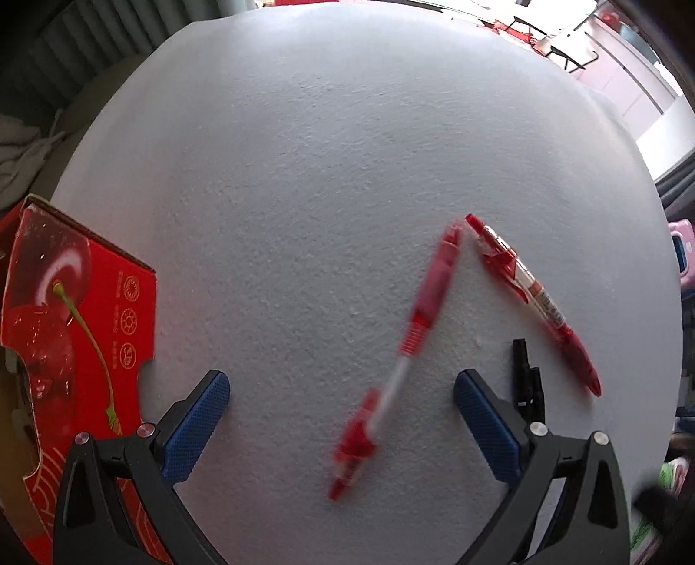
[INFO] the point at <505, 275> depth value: 11.0 cm
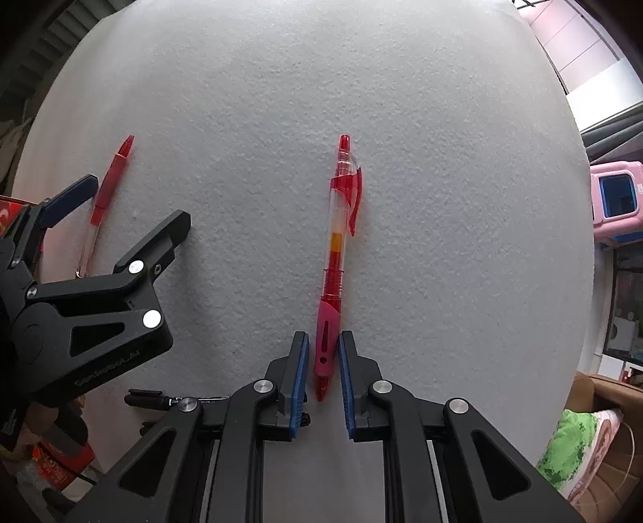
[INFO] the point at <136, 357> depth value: 6.7 cm
